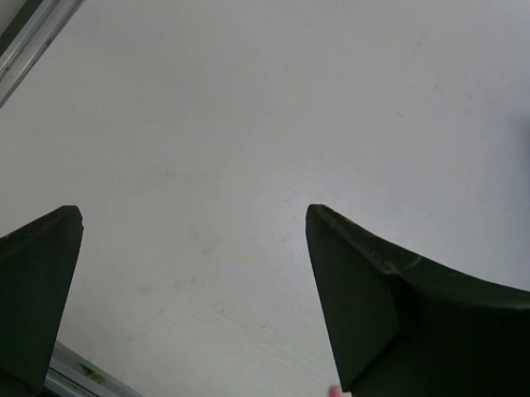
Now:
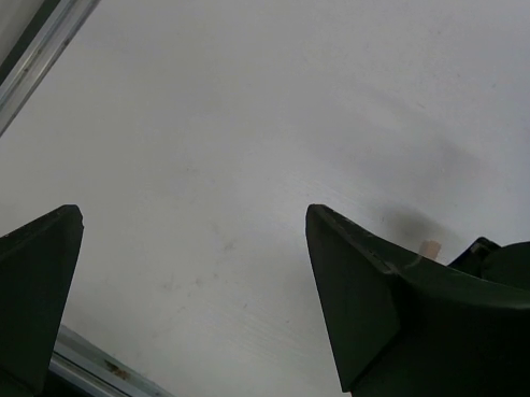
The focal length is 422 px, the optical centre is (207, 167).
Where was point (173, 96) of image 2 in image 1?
[156, 99]
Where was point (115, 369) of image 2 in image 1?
[90, 373]
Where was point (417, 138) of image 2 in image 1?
[396, 147]
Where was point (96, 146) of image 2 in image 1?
[76, 148]
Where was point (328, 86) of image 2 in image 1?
[310, 94]
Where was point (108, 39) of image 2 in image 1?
[91, 40]
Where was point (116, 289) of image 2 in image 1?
[93, 293]
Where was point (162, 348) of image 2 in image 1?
[139, 352]
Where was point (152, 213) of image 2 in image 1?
[131, 217]
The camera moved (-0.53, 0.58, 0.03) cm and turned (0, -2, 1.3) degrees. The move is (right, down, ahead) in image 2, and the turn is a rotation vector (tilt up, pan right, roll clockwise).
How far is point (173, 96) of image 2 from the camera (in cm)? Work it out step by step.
Match in image 1: (156, 99)
Lens distortion: small
Without the rotation = (156, 99) rotated by (0, 2, -1.3) degrees = (169, 100)
Parallax in x = 169 - 173 = -4 px, too small to triangulate
Depth by eye ≈ 48.9 cm
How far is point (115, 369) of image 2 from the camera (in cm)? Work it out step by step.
Match in image 1: (90, 373)
Lens distortion: small
Without the rotation = (90, 373) rotated by (0, 2, -1.3) degrees = (110, 374)
Parallax in x = 110 - 115 = -5 px, too small to triangulate
Depth by eye ≈ 43.4 cm
